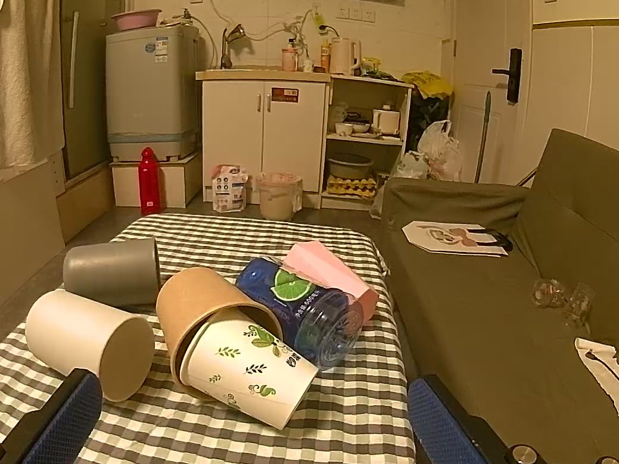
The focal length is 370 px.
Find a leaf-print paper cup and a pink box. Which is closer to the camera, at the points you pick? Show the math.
Leaf-print paper cup: at (235, 360), depth ≈ 23.6 cm
Pink box: at (311, 261), depth ≈ 36.9 cm
Comparison: 23.6 < 36.9
Closer to the camera: leaf-print paper cup
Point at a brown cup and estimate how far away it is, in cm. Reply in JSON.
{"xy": [192, 295], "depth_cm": 27.5}
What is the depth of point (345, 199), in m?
2.130
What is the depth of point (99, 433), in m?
0.239
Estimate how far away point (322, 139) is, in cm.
197.9
